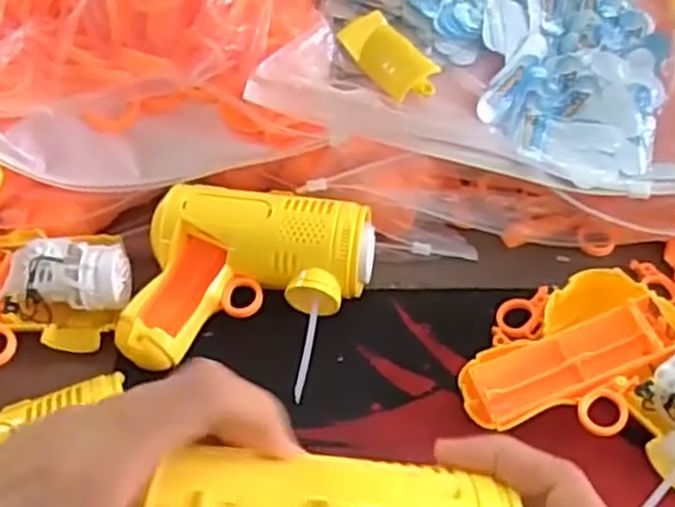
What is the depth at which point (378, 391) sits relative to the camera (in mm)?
429

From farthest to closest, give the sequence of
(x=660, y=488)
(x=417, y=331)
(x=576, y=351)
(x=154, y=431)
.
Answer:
(x=417, y=331) → (x=576, y=351) → (x=660, y=488) → (x=154, y=431)

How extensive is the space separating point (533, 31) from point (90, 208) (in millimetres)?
303

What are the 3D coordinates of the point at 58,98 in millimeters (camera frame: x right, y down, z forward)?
(-172, -96, 469)

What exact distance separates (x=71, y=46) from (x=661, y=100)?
0.368 metres

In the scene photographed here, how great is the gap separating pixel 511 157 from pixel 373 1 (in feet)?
0.463

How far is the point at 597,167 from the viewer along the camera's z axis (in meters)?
0.455

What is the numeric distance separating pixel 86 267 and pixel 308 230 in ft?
0.421

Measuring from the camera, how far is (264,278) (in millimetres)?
446

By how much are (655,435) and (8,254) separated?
37.9 cm

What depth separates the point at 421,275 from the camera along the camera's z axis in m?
0.479

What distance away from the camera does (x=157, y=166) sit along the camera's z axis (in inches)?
19.04

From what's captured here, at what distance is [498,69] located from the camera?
1.558 feet

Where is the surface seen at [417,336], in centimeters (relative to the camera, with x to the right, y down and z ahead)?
(4.8, 5.0, 44.9)

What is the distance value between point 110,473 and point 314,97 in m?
0.277

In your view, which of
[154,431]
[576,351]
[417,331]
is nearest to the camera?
[154,431]

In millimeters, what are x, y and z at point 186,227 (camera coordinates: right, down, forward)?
(-90, -15, 448)

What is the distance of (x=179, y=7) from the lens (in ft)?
1.561

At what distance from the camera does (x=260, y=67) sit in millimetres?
447

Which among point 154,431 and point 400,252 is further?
point 400,252

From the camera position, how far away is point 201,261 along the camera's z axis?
18.32 inches

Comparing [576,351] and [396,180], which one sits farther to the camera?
[396,180]

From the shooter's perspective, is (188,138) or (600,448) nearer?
(600,448)
